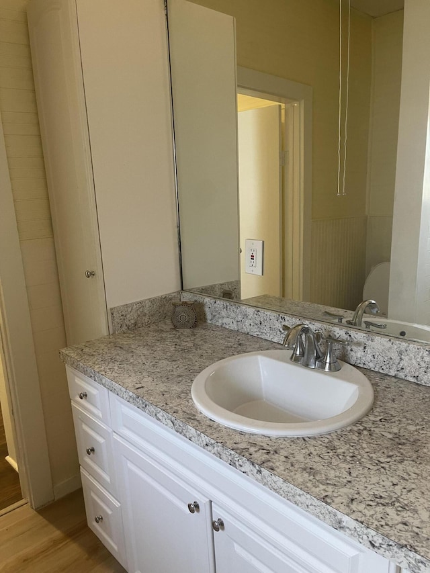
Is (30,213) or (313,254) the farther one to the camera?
(30,213)

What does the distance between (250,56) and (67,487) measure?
202 cm

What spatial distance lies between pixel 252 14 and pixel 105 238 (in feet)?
3.06

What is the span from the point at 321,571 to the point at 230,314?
99 centimetres

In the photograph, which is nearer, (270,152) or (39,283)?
(270,152)

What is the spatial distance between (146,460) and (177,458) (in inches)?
6.7

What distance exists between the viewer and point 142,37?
5.39ft

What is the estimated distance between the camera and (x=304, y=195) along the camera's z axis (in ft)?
4.64

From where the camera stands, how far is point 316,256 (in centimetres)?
142

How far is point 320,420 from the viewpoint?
97cm

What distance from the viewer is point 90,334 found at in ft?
5.84

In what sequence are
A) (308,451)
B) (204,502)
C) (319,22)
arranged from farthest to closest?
(319,22) > (204,502) > (308,451)

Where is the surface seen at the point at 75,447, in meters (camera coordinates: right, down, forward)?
(-0.66, 0.76, 2.10)

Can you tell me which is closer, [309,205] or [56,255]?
[309,205]

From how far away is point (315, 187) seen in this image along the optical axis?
1.38 m

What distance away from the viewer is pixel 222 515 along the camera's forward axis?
1026mm

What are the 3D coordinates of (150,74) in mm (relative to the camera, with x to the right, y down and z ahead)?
(-246, -807, 1684)

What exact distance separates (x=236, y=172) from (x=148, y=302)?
0.63 m

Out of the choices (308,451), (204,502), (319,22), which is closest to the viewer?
(308,451)

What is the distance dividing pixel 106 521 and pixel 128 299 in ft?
2.67

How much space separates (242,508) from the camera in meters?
0.97

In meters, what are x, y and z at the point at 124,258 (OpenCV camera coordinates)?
(-0.35, -0.11, 1.70)

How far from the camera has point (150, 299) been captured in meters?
1.82
